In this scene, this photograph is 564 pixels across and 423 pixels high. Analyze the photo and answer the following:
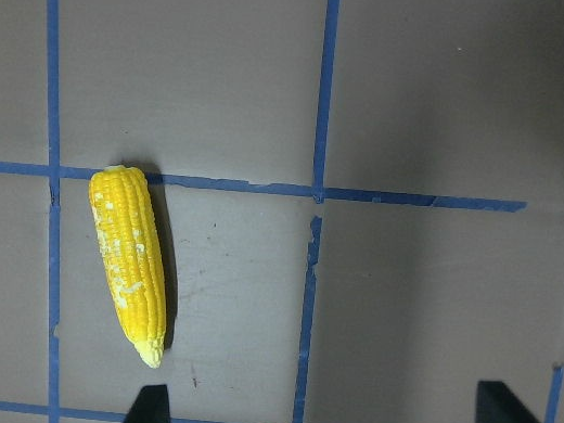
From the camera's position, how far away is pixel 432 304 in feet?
1.505

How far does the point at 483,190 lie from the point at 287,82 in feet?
0.635

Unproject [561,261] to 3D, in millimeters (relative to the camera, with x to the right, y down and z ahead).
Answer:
(249, 45, 449)

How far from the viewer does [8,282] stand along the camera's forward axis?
0.466 meters

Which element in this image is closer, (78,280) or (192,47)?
(192,47)

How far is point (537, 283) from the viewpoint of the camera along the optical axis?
17.83 inches

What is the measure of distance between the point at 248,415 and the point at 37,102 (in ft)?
1.137

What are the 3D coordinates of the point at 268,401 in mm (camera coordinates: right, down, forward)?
(-13, 182, 479)

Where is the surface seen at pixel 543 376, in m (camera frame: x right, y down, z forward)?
(0.244, 0.154, 0.467)

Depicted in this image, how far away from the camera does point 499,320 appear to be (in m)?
0.459

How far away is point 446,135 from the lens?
17.06 inches

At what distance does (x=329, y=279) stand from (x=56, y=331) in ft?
0.857

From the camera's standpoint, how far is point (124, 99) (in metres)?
0.436

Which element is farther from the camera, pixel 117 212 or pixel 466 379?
pixel 466 379

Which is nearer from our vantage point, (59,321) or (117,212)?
(117,212)

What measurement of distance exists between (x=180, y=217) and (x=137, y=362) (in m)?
0.148

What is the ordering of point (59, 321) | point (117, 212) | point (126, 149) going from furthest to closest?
point (59, 321) → point (126, 149) → point (117, 212)

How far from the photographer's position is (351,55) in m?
0.425

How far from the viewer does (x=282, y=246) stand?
1.488ft

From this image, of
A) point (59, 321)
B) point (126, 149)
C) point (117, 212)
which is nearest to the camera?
point (117, 212)

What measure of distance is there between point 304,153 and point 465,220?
6.09 inches

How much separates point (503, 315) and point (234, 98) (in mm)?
310

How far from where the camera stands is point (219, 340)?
47.1 centimetres
